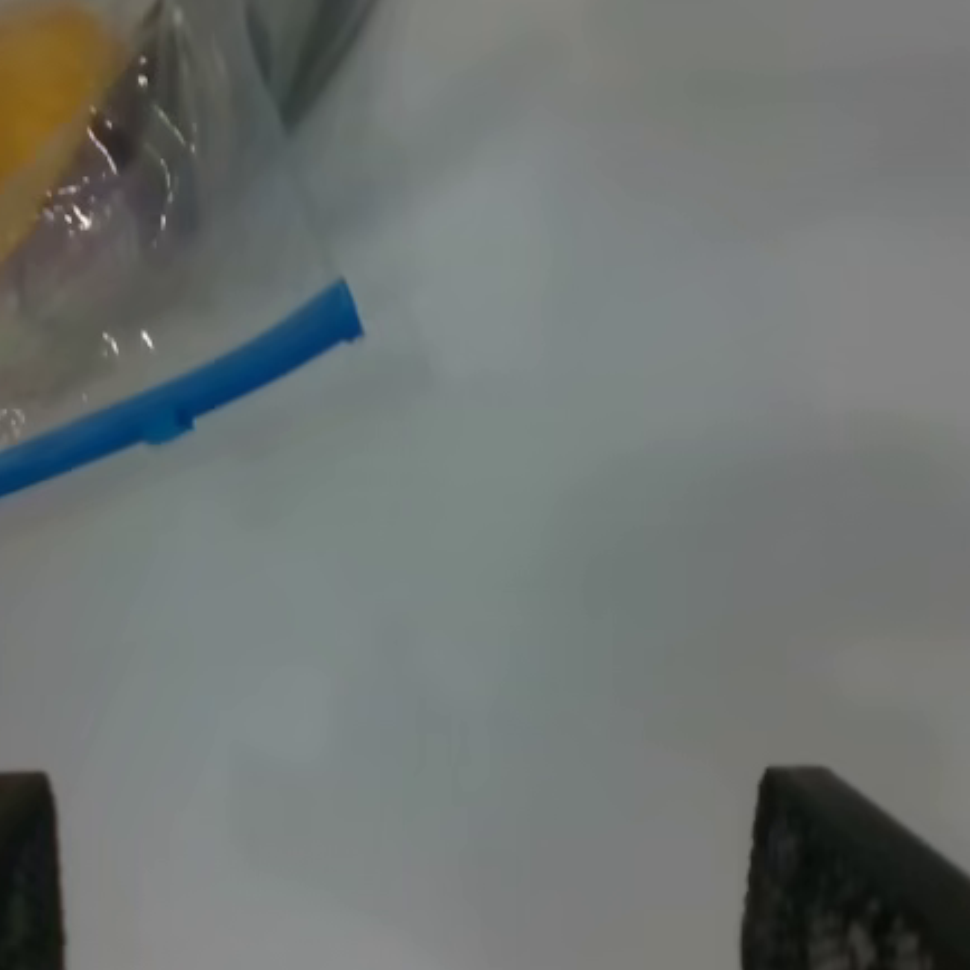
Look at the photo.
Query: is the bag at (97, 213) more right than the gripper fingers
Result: no
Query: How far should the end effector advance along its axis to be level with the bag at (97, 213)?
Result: 28.1 centimetres
